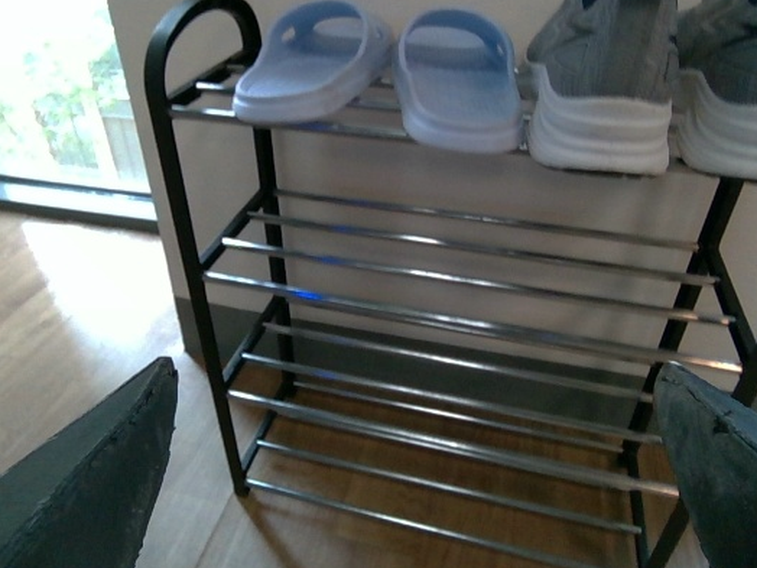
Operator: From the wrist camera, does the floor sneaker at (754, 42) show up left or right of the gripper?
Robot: Right for the floor sneaker at (754, 42).
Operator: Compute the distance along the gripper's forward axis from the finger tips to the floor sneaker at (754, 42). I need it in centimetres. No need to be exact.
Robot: Roughly 25 cm.
